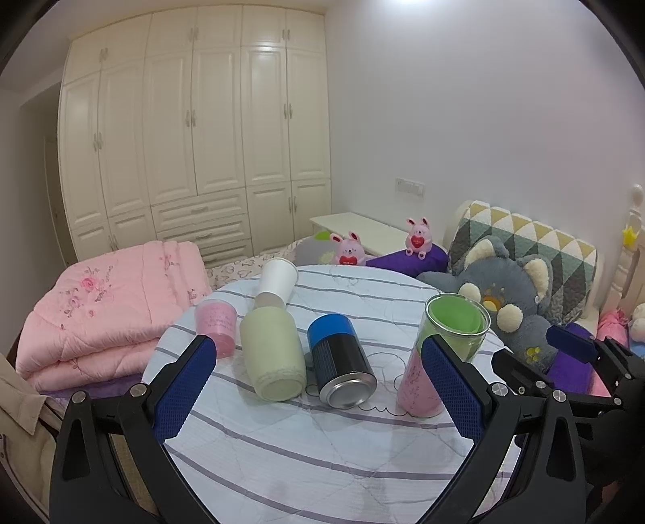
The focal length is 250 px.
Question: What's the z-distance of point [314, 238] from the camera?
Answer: 1.52 meters.

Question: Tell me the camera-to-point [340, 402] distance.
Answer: Looks like 0.24 meters.

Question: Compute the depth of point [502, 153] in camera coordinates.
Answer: Estimated at 0.84 meters.

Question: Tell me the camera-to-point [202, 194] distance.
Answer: That's 1.75 meters.

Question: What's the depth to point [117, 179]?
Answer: About 1.35 meters from the camera.

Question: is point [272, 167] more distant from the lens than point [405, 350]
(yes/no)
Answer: Yes

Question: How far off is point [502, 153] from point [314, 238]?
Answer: They're about 1.17 meters apart.

